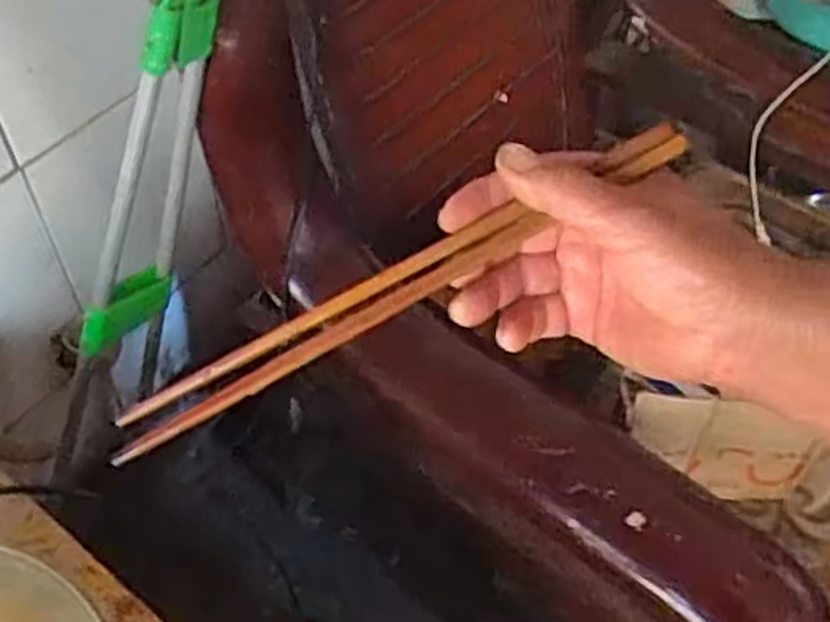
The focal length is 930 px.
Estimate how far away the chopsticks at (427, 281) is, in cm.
38.1
